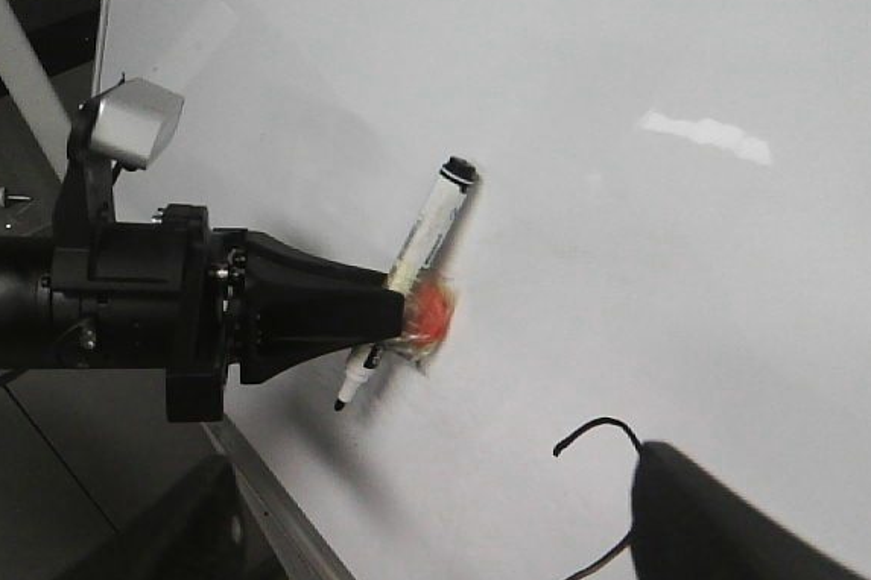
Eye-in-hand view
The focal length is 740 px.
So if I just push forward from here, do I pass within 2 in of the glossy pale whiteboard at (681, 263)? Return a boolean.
False

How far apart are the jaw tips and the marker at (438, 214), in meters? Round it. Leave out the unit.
0.22

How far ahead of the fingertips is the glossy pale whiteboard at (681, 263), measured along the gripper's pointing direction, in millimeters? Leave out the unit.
144

